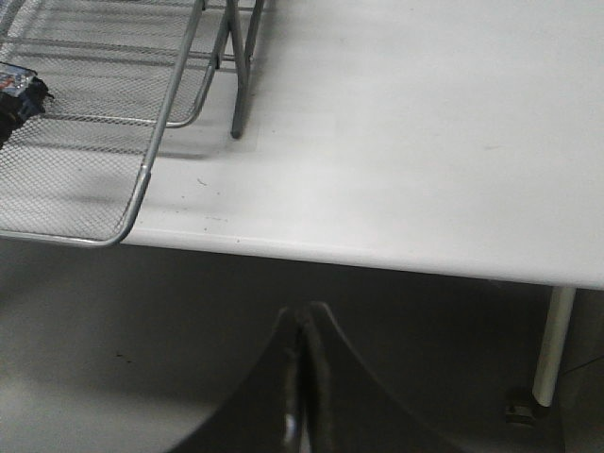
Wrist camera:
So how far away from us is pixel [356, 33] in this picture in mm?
517 millimeters
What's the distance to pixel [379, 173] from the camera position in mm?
428 millimeters
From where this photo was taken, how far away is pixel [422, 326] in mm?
1011 millimeters
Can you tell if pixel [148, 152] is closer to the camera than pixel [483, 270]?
Yes
